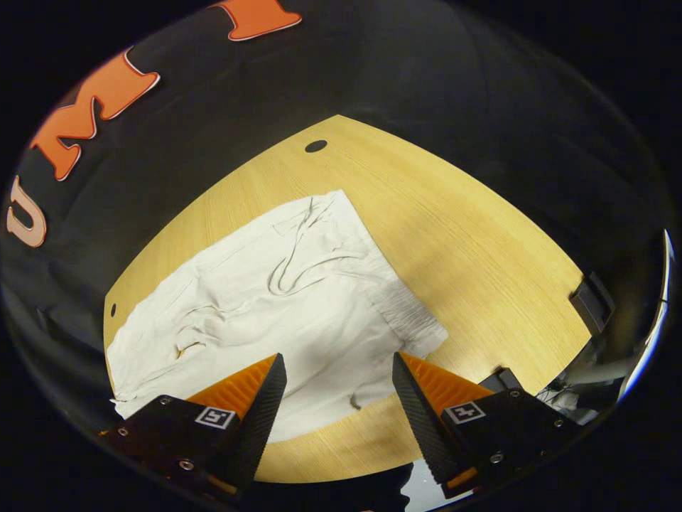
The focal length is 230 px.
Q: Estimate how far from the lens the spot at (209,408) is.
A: About 6.0cm
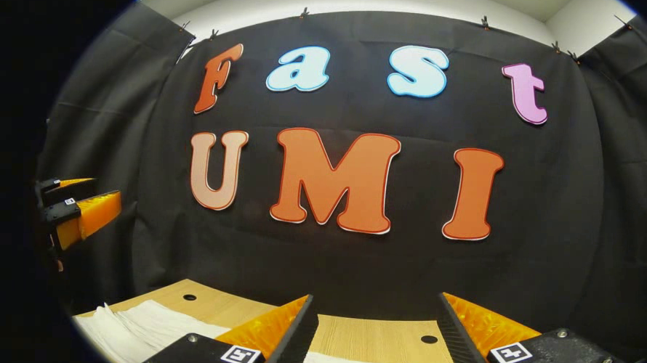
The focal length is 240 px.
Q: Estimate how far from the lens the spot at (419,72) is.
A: About 57.3cm
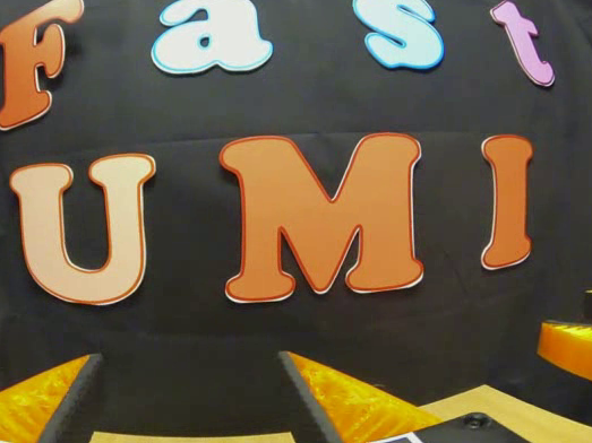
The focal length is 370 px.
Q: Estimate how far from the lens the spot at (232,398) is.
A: About 64.4cm
